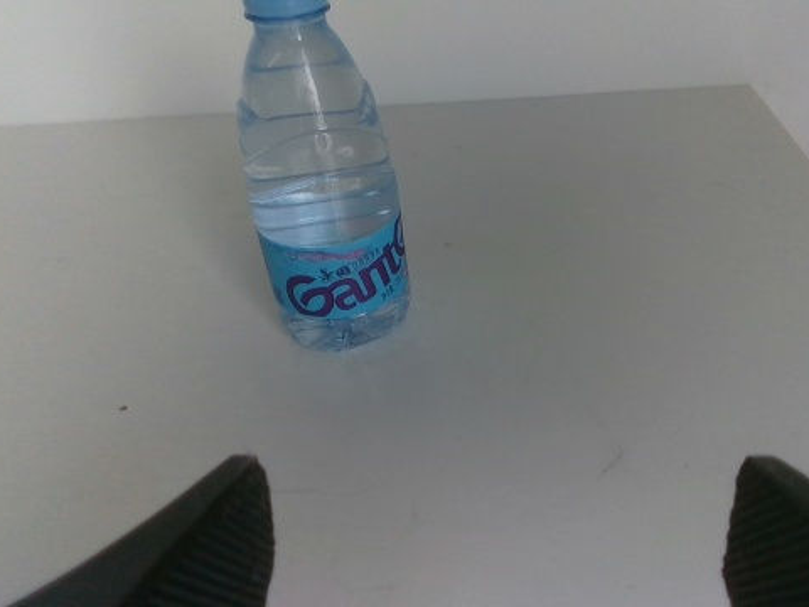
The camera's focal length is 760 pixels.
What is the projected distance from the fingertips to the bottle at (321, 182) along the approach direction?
21.2cm.
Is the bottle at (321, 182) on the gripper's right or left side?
Left.
